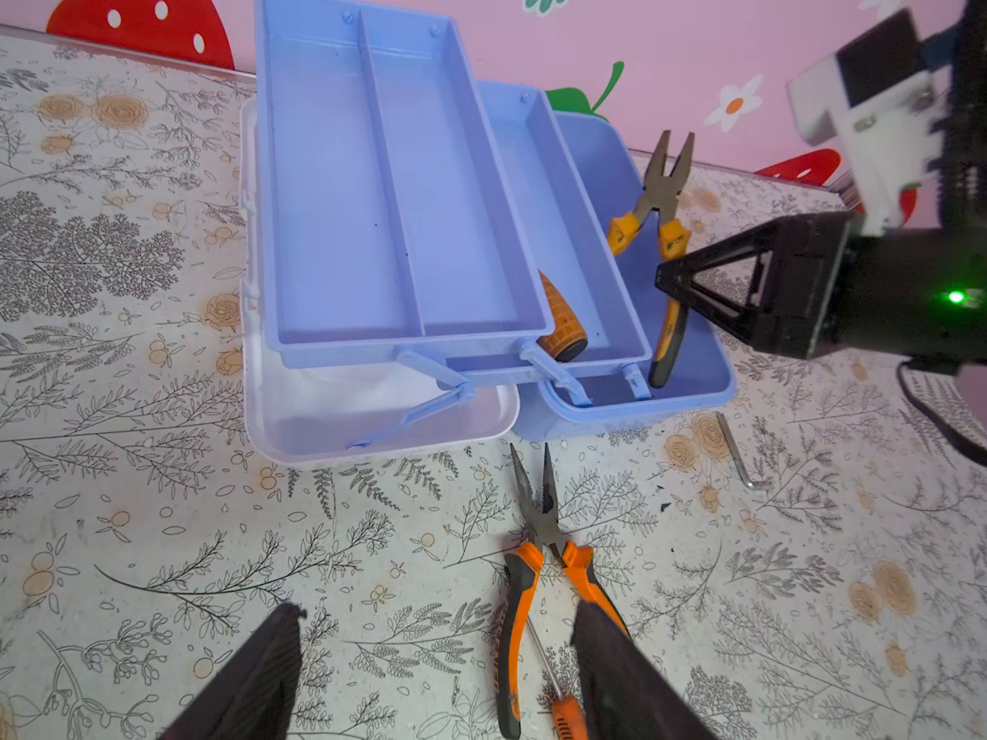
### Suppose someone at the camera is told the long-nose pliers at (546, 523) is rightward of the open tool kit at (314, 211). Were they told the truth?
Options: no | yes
yes

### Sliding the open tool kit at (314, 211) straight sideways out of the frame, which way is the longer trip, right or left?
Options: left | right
right

